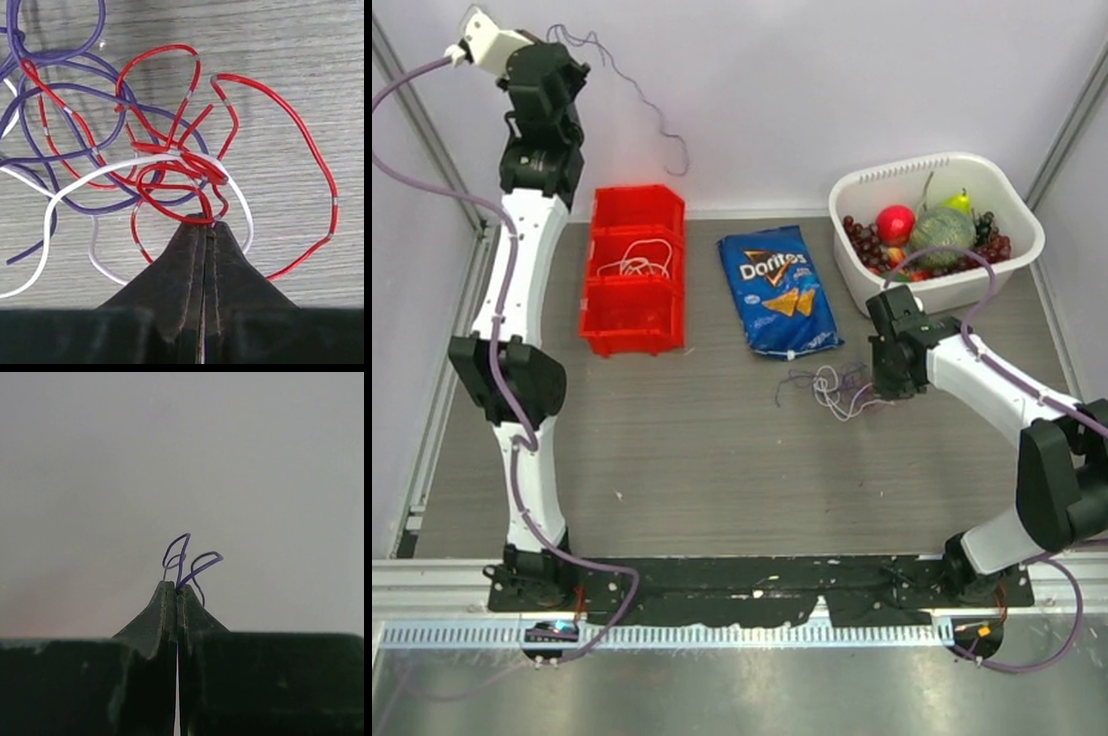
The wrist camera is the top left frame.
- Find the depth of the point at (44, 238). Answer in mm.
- Approx. 211 mm
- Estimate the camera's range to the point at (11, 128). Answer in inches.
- Approx. 7.6 in
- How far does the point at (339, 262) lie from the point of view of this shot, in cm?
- Approx. 21.9 cm
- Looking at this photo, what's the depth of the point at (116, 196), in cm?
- Approx. 20.7 cm
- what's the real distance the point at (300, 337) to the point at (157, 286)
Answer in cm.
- Approx. 6.0 cm
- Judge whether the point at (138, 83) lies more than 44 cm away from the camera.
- No
